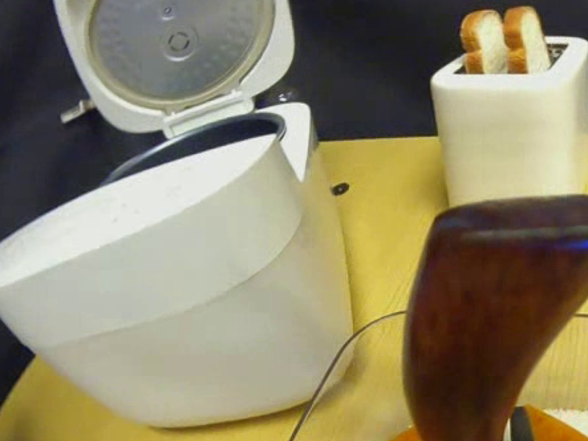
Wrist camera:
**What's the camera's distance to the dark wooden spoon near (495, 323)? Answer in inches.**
Around 2 in.

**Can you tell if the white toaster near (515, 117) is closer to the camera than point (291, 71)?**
yes

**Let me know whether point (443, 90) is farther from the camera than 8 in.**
yes

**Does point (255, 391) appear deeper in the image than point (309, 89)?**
no

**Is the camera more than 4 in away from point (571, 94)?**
yes

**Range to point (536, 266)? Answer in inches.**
It's roughly 2 in from the lens.

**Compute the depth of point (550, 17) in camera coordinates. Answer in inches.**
Approximately 18 in.

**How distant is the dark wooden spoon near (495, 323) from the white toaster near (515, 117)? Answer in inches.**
approx 11 in

